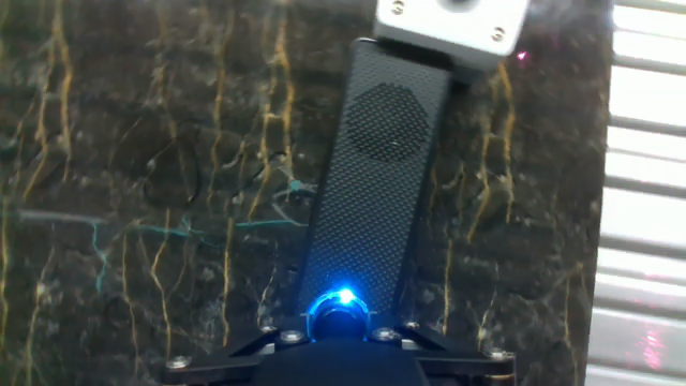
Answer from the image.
- viewer distance to the surface at (422, 174): 26.2 cm
- distance between the surface at (263, 265) and the surface at (560, 364): 20.7 cm
- the surface at (406, 257) depth: 26.6 cm
- the surface at (471, 58) distance from viewpoint: 25.4 cm
